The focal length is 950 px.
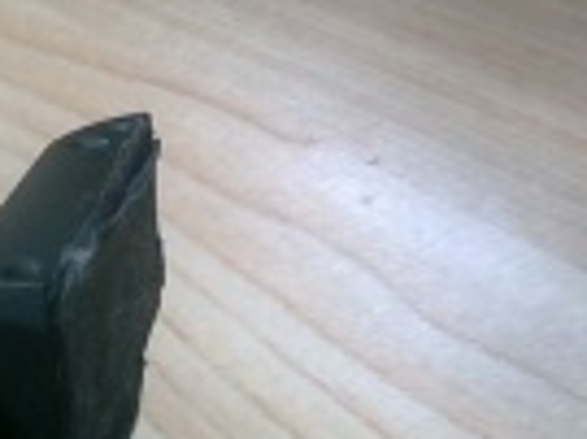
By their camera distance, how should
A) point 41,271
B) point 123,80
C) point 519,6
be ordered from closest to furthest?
point 41,271 < point 519,6 < point 123,80

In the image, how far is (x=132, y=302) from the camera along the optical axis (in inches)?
3.50

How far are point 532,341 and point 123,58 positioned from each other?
4.40 inches

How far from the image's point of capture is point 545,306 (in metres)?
0.150

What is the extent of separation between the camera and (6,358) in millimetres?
70

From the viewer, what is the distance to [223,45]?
20.1 cm

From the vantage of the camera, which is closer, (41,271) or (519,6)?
(41,271)

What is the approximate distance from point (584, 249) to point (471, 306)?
0.020 m

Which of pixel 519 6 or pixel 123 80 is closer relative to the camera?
pixel 519 6

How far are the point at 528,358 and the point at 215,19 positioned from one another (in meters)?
0.102

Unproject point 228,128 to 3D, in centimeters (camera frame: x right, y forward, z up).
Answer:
(-1.3, 19.0, 1.9)

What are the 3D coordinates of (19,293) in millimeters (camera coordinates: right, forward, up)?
(-19, 69, -5)

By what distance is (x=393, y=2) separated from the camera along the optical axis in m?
0.188

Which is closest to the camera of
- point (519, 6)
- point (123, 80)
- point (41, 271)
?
point (41, 271)

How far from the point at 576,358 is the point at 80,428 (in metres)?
0.092

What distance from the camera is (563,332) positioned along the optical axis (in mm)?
147

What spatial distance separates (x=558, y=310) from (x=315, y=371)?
4.1cm

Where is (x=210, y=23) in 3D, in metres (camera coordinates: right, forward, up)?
(-0.018, 0.205, 0.043)

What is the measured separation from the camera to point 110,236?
80 millimetres

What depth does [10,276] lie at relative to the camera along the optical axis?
70 millimetres

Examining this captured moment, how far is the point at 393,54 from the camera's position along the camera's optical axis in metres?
0.183

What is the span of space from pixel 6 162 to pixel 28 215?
0.451ft

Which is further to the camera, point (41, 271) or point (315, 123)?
point (315, 123)
